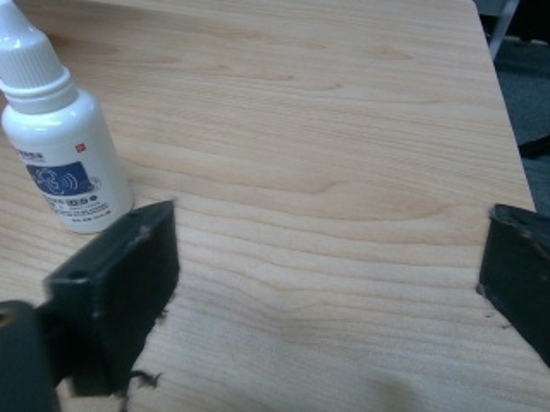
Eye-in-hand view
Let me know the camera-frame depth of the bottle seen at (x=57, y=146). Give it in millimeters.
131 millimeters

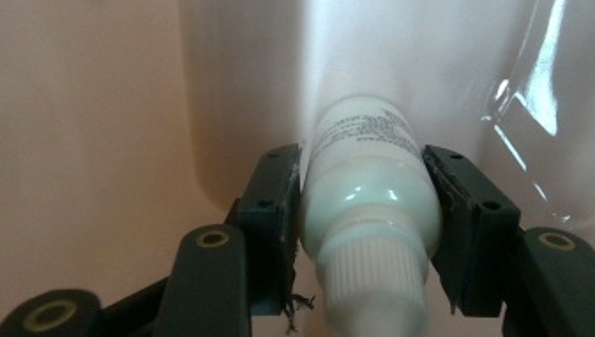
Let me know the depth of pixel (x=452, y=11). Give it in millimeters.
101 millimeters

